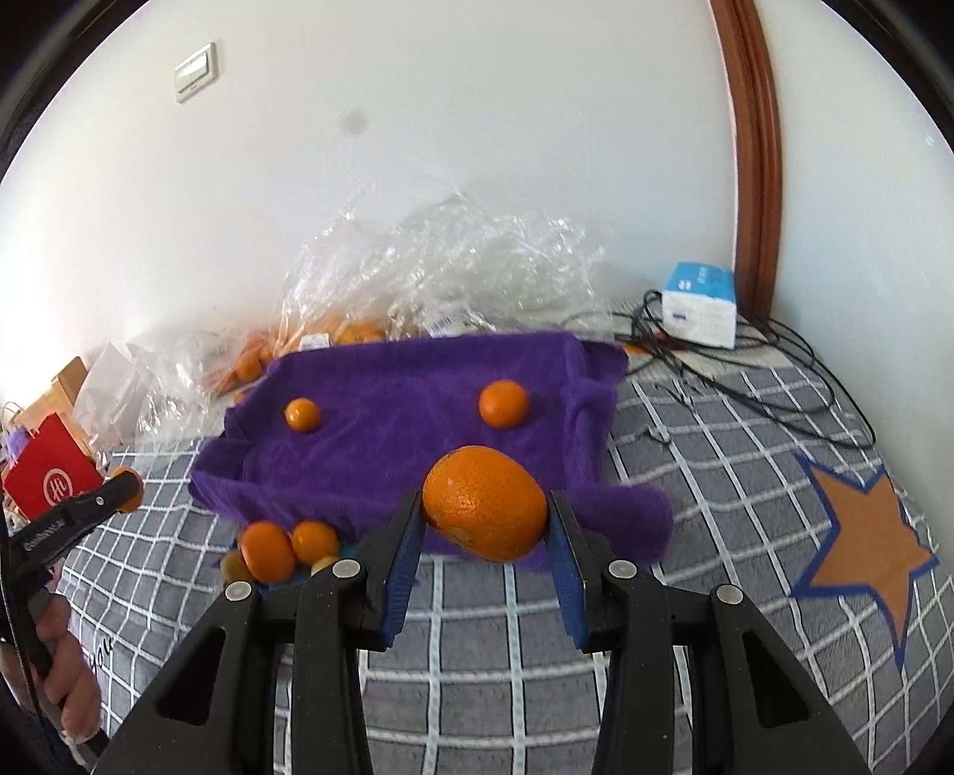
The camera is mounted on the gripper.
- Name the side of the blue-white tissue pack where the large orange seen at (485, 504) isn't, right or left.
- Right
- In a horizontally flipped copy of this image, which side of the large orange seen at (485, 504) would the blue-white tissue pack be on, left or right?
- Left
